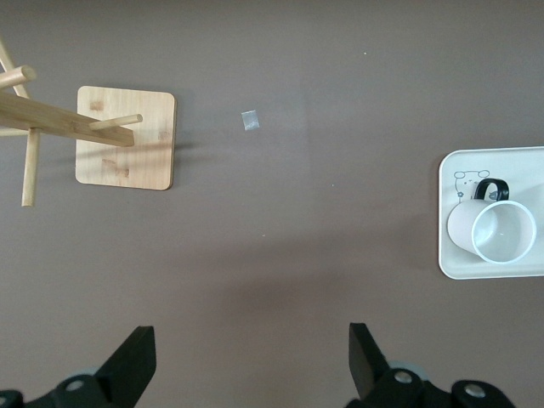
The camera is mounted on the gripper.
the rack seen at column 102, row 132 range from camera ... 448 mm.
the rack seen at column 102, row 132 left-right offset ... 226 mm left.
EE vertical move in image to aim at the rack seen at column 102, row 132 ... Up.
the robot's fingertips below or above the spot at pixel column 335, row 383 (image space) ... Above.
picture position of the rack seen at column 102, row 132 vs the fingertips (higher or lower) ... Higher.
